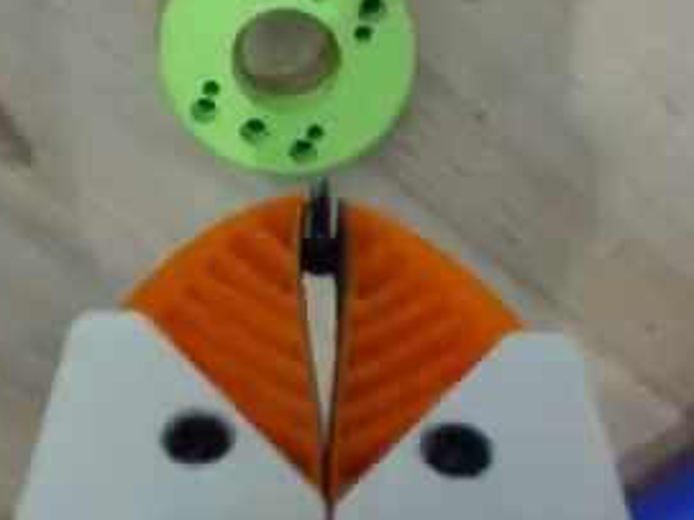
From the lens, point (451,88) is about 0.345 m away.
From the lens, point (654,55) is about 0.341 m away.
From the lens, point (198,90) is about 0.326 m away.
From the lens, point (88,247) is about 0.376 m away.
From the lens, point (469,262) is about 0.385 m away.
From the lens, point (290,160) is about 0.343 m away.
